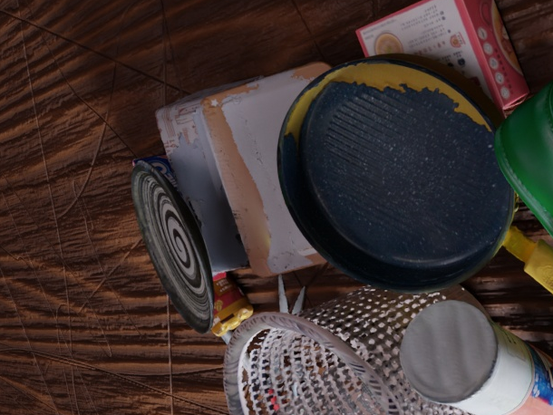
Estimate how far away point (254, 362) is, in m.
1.054
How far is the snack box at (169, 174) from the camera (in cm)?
96.5
